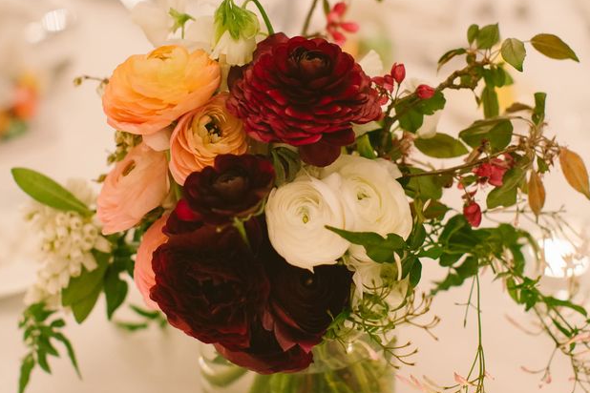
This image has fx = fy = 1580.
the depth at the spot at 256,246 (mm)? Roughly is fine.
Answer: 855
What's the camera depth reading for the dark red ranunculus located at 245,296 (mm)? Roughly is fine.
Answer: 851
Estimate depth: the spot at 130,337. (Unit: mm) Roughly is fine.
Answer: 1141
